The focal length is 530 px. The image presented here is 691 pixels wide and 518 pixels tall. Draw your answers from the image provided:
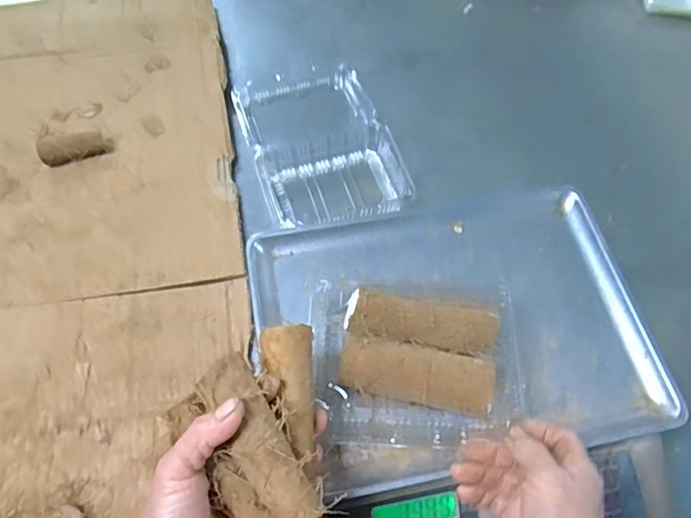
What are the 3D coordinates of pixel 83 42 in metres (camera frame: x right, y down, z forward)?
(-0.364, -0.301, 0.735)

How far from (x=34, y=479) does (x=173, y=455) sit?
0.275m

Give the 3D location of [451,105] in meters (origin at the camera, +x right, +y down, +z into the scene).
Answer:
(0.146, -0.211, 0.727)

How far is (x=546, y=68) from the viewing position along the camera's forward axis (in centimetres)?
74.5

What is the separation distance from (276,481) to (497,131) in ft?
1.801

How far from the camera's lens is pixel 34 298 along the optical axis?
22.45 inches

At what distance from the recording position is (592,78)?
744 mm

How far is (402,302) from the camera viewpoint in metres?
0.431

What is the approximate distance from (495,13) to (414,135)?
29.0 cm

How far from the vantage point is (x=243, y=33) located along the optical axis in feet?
2.505

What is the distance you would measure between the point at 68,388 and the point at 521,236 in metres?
0.474

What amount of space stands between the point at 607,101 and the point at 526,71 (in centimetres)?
11.8

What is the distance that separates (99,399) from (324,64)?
20.80 inches

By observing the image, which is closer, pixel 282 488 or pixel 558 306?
pixel 282 488

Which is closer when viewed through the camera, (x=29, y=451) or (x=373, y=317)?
(x=373, y=317)

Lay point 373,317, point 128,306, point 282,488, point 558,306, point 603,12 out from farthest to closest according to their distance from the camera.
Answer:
point 603,12 → point 128,306 → point 558,306 → point 373,317 → point 282,488

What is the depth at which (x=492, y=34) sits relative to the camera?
784 mm

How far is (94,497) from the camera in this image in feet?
1.582

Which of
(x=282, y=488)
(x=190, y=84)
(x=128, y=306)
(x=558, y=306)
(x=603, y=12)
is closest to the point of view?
(x=282, y=488)

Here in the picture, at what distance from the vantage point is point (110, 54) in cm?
73.1

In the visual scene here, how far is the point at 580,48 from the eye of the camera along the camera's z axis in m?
0.776

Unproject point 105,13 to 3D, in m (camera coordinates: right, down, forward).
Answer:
(-0.337, -0.345, 0.745)

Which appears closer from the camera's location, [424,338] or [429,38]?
[424,338]
